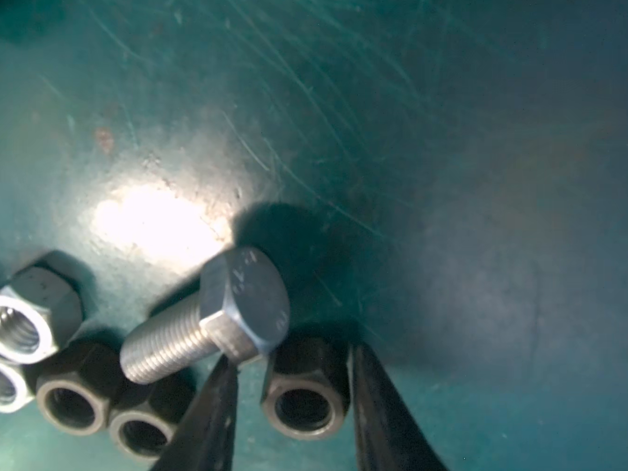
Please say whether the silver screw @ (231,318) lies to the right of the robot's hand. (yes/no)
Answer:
no
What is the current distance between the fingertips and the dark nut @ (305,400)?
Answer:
I estimate 0.6 cm.
